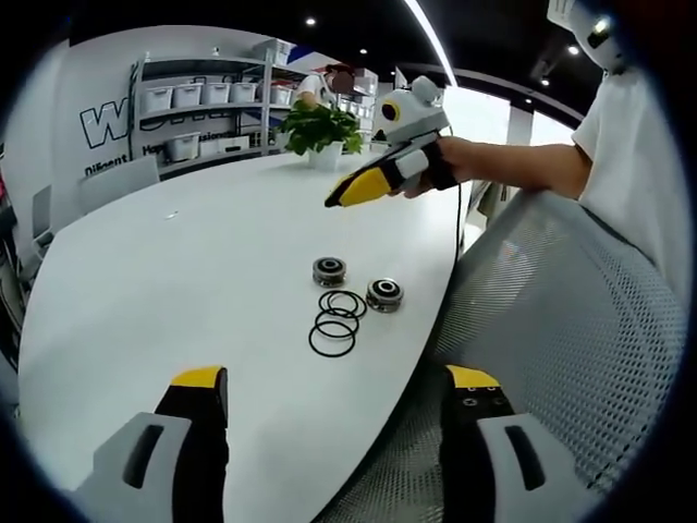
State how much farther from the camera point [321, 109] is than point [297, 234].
Relative to point [297, 234], point [321, 109] is further back by 38.5 centimeters.
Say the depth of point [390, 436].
By my estimate, point [390, 436] is 14.2 centimeters from the camera.
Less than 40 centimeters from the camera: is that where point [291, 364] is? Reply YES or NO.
YES
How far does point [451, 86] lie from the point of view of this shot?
Point [451, 86] sits 374.7 centimeters from the camera.
